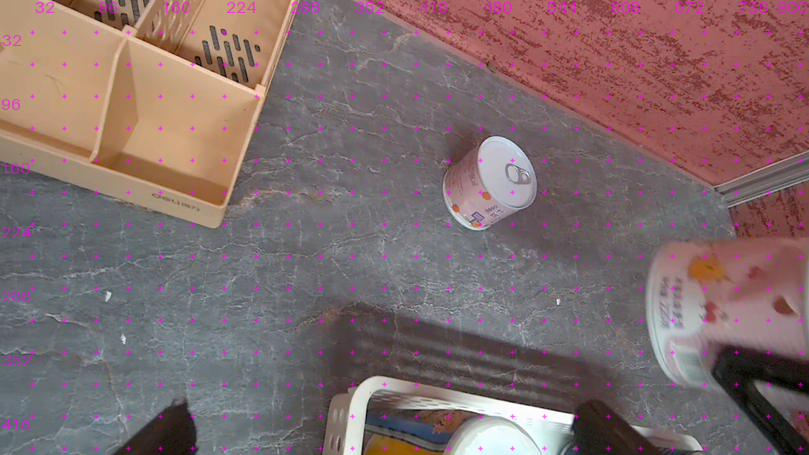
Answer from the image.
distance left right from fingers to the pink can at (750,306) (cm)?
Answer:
Maybe 16.0 cm to the right.
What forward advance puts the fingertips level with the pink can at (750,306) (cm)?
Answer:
Approx. 7.2 cm.
